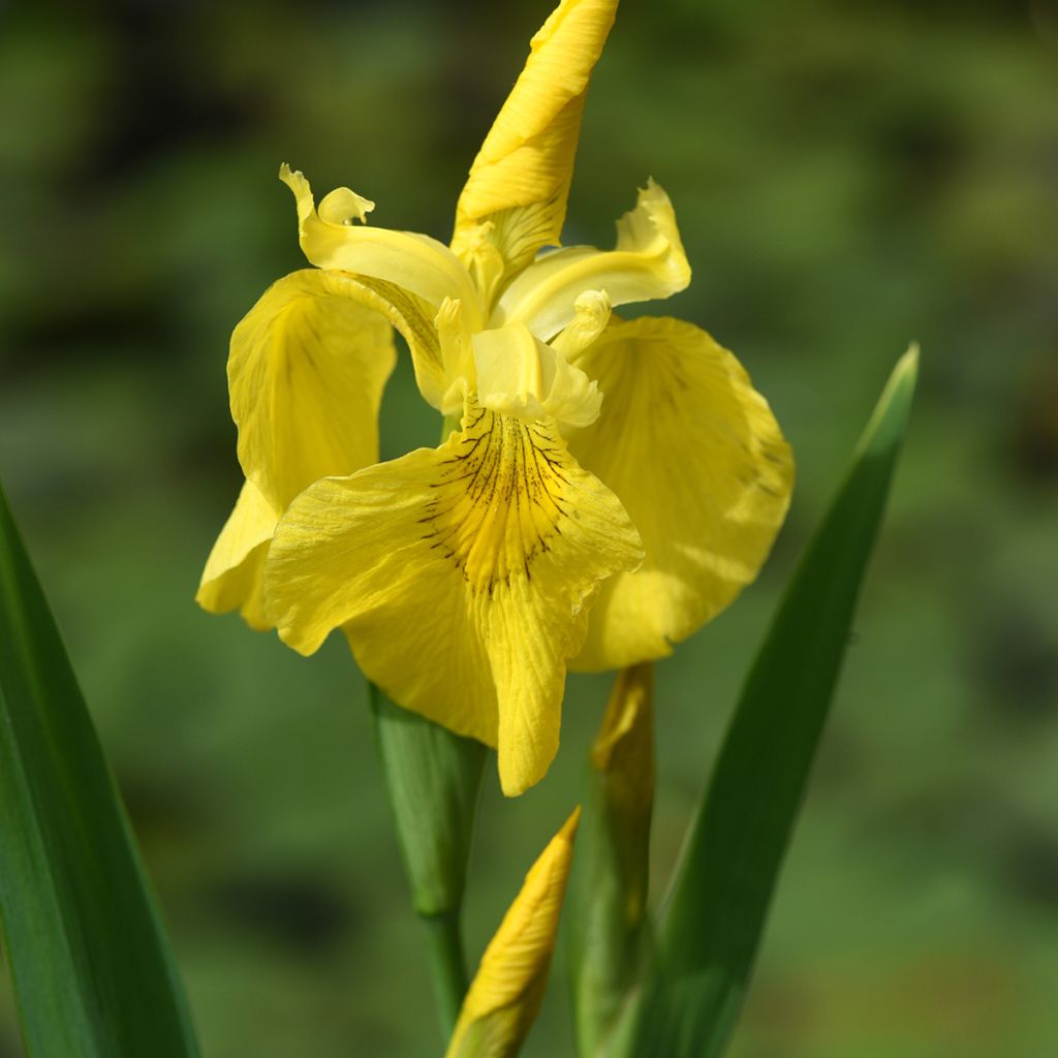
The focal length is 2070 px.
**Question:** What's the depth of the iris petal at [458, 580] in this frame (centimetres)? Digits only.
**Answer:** 28.7

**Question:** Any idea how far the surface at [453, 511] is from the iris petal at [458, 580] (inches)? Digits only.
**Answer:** 0.4

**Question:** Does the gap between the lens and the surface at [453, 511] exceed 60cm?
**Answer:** No

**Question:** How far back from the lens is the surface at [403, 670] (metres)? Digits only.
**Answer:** 0.289

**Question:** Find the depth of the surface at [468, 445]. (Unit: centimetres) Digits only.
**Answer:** 28.9

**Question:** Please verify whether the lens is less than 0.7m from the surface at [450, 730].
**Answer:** Yes

